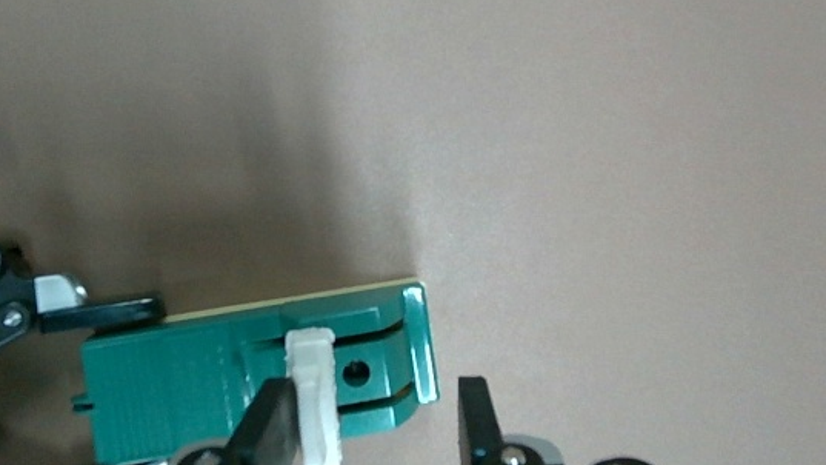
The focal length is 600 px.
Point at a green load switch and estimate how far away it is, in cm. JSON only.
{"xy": [174, 384], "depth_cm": 20.0}
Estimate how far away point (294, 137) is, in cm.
23.6
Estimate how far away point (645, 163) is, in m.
0.255
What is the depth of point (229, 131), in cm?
23.3
